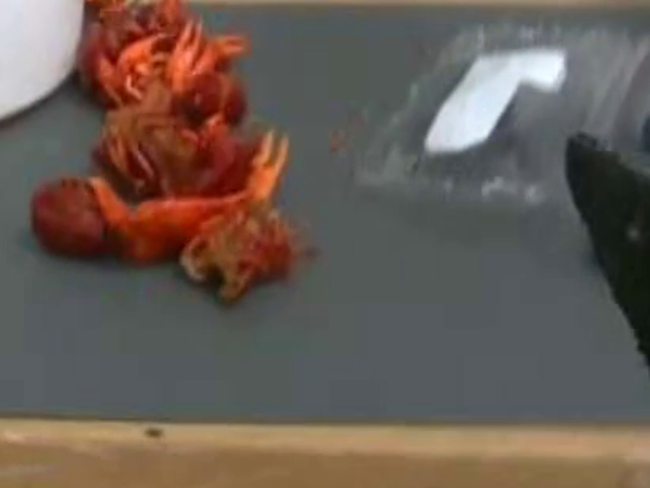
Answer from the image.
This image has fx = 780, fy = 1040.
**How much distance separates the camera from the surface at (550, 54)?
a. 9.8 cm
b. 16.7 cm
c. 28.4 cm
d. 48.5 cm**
d.

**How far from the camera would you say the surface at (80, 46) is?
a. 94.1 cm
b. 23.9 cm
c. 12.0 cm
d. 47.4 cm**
d.

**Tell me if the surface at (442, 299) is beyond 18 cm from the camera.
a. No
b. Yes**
b.

